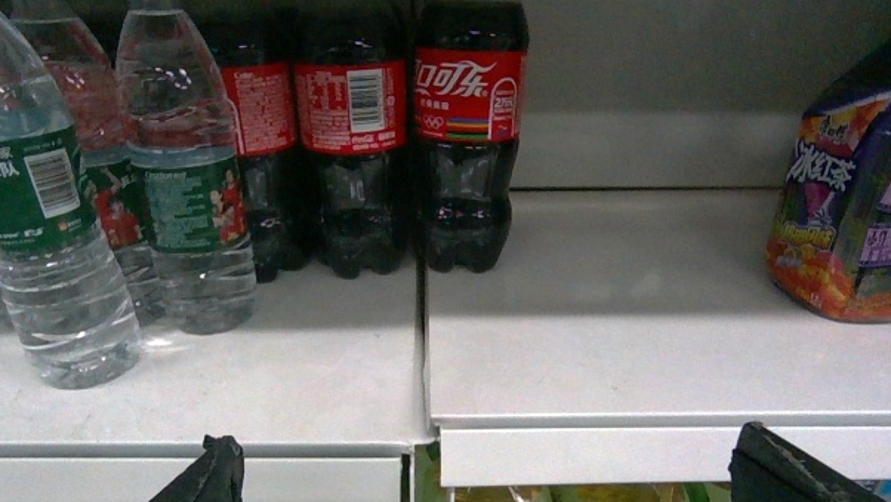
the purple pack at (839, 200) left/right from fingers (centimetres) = right by 24.5
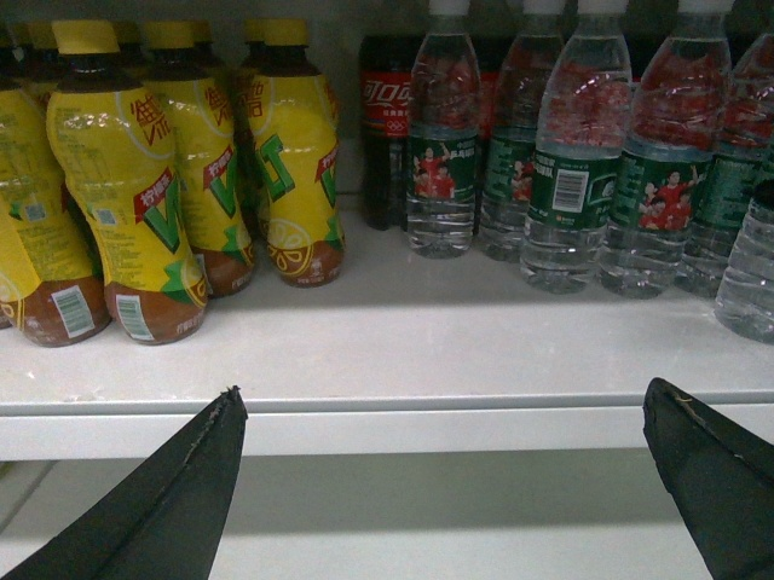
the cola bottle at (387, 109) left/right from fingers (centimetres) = left by 1.6
